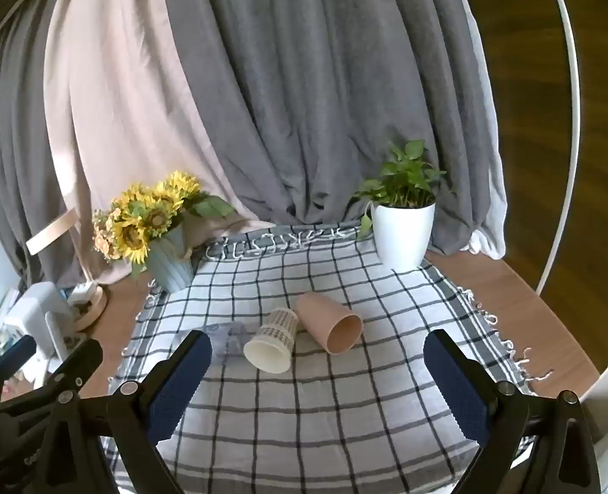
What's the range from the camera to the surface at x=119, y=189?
I'd say 56.6 centimetres.
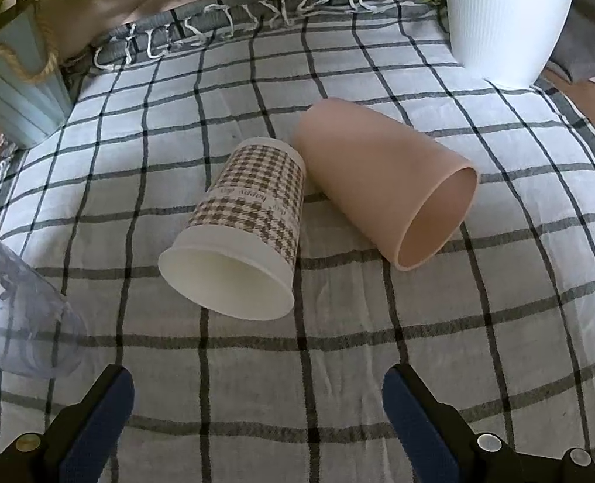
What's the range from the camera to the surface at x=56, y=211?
I'd say 27.8 centimetres.
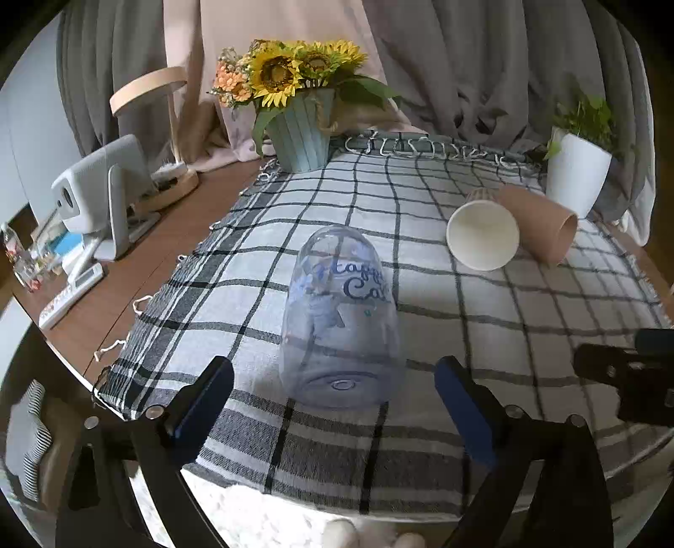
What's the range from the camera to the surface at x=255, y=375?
I'd say 17.2 centimetres.
